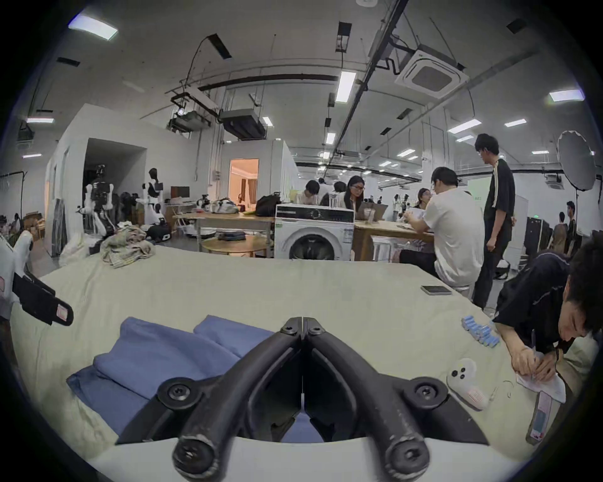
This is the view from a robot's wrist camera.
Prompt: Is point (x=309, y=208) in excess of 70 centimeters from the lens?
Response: yep

